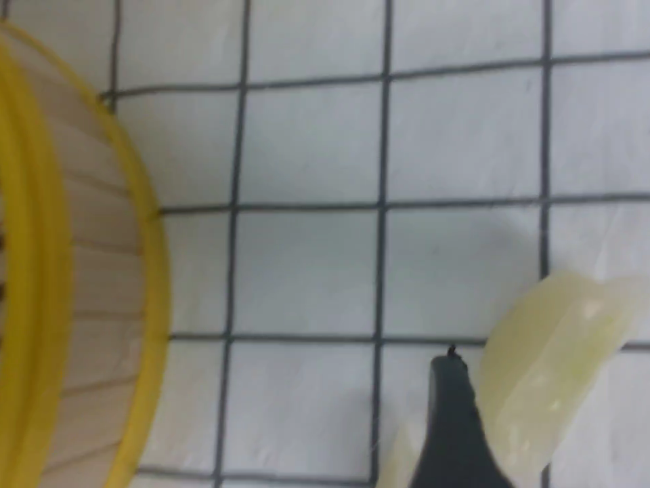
The surface at [63, 291] lies at roughly 156 mm from the camera.
Comparing the surface at [626, 447] with the surface at [12, 431], the object at greater depth is the surface at [626, 447].
Of the surface at [46, 218] and the surface at [277, 334], the one sitting further away is the surface at [277, 334].
The range from the camera to the surface at [152, 318] is 199 mm.
The surface at [299, 154] appears at a camera distance of 212 mm.
